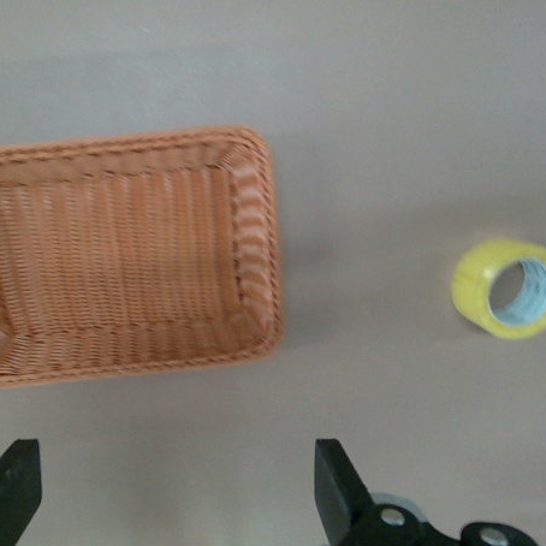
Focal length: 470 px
In the wrist camera view, aligning the jaws with the brown basket @ (x=96, y=148) takes a move of 9.6 cm left and 15.6 cm up.
Measured from the camera, the brown basket @ (x=96, y=148) is 44.2 cm away.
